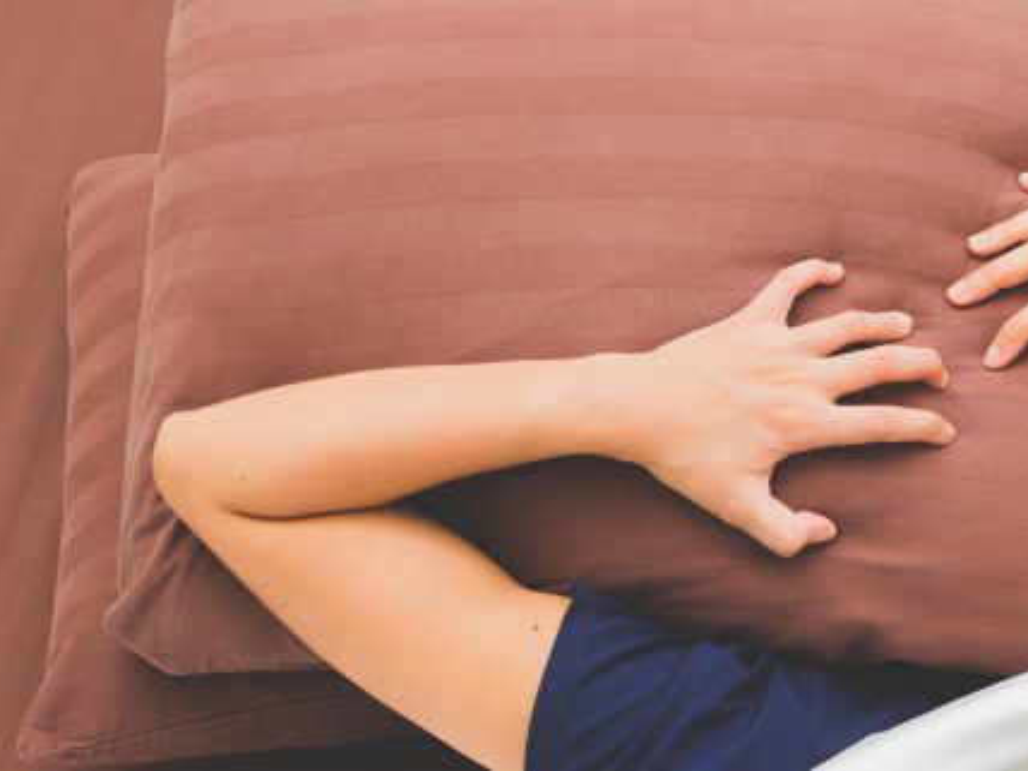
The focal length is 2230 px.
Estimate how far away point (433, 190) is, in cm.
119.8
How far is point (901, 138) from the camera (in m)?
1.224
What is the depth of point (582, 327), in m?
1.191
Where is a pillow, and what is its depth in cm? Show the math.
Location: (78, 647)
Endpoints: (78, 176), (183, 752)
Size in the image = sqrt((183 - 78)**2 + (752 - 176)**2) = 585 px
Actual size ~ 35.0 cm
Depth = focal length * actual size / size in the image = 2230 * 35.0 / 585 = 133.4 cm
